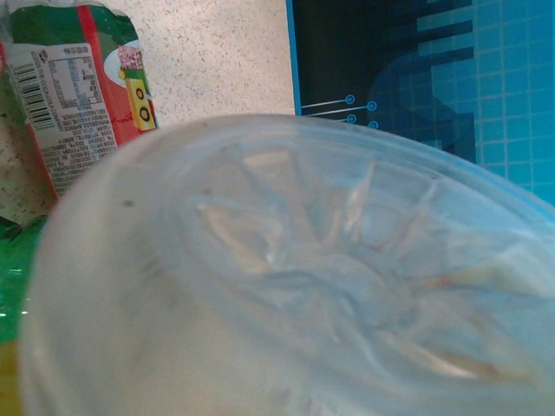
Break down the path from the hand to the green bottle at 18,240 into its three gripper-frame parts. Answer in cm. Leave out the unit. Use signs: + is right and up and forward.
-9.8, +0.6, +3.6
